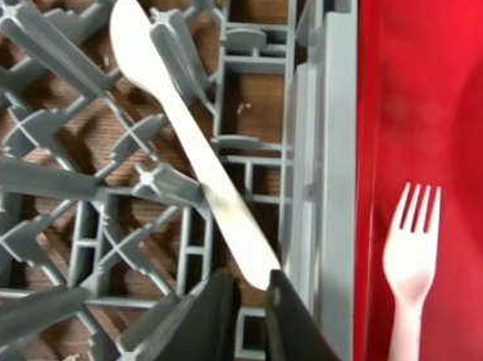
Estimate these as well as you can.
### Is the tool tip left of the white plastic spoon at (x=178, y=132)?
no

### Report the depth value at the white plastic spoon at (x=178, y=132). Tell me briefly.
Measured from the camera, the white plastic spoon at (x=178, y=132) is 19.6 centimetres away.

